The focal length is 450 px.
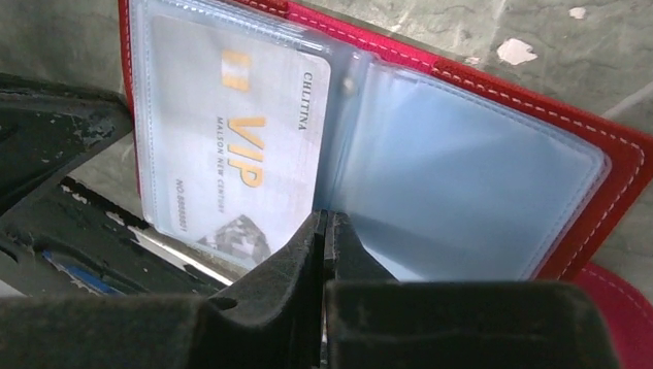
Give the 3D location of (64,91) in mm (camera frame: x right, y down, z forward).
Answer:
(-90, -32, 156)

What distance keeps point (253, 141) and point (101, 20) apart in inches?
2.87

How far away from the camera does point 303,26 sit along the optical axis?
0.12 metres

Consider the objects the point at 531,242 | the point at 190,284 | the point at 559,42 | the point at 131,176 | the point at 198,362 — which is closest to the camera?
the point at 198,362

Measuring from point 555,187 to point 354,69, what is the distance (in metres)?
0.06

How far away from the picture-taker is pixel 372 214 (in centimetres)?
14.2

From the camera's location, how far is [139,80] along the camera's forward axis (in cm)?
14.7

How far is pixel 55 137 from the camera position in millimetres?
156

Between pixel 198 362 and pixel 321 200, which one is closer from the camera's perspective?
pixel 198 362

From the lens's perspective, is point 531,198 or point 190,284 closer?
point 531,198

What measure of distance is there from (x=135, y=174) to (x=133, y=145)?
0.58 inches

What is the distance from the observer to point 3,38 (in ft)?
0.61

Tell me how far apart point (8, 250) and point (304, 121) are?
0.806ft

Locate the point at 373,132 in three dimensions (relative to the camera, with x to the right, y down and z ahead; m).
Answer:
(0.014, -0.015, 0.128)

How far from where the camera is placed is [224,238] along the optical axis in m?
0.17

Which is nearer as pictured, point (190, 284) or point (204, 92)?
point (204, 92)

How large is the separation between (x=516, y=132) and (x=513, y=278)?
46 mm

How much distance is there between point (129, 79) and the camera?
160 mm

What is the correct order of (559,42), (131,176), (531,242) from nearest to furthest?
(559,42) → (531,242) → (131,176)

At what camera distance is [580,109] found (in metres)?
0.10

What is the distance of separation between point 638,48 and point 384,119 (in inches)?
2.43

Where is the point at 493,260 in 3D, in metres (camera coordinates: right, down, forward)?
(0.049, 0.022, 0.130)

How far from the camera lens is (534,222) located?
11.9 centimetres
